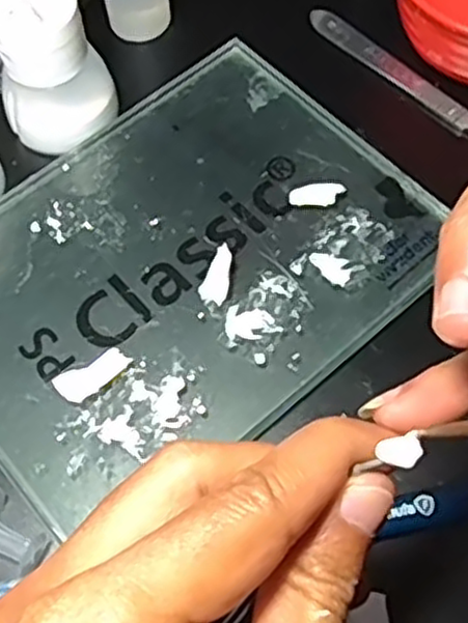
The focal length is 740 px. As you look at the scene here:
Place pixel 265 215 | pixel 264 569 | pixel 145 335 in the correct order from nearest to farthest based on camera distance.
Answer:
pixel 264 569
pixel 145 335
pixel 265 215

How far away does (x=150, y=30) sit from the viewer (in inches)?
14.37

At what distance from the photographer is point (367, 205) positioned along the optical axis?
1.010 feet

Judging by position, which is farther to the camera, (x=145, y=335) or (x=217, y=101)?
(x=217, y=101)

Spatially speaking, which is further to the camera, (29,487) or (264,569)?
(29,487)

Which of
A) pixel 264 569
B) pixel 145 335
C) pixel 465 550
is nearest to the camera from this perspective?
pixel 264 569

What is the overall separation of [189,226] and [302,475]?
17.4cm

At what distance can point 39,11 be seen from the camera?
28.9 cm

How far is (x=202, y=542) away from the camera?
0.14 m

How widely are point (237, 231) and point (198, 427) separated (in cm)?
8.7

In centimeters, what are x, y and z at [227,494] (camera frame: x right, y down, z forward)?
(-0.1, 3.7, 14.9)

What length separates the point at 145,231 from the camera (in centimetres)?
30.5

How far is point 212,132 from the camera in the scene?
333 mm

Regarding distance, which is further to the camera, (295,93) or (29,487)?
(295,93)

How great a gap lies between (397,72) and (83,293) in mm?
180

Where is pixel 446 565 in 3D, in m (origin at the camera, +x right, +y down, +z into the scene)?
(0.071, 0.085, 0.248)

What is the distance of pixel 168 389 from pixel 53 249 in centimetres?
8.1

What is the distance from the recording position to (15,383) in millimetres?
280

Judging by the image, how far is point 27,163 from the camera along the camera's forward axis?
33.7 cm

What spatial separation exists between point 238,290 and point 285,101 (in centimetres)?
10.2

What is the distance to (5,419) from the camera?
0.896ft

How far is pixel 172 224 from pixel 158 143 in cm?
4.4

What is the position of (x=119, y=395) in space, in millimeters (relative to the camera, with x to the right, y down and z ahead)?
(-43, 31, 272)
